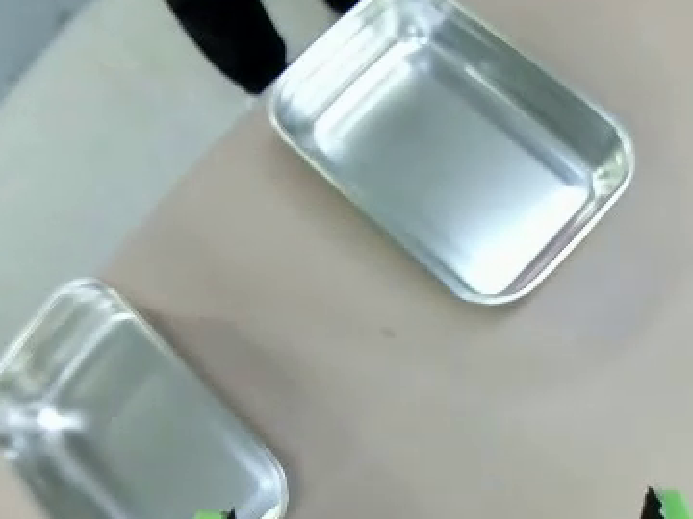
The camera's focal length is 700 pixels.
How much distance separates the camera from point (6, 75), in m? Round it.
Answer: about 1.68 meters
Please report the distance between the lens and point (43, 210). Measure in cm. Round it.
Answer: about 156 centimeters
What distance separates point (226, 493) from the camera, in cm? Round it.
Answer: about 40 centimeters
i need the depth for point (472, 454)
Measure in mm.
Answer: about 382 millimeters
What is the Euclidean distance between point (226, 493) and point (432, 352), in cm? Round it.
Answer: about 15 centimeters
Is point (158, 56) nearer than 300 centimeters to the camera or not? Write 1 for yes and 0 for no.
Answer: 1
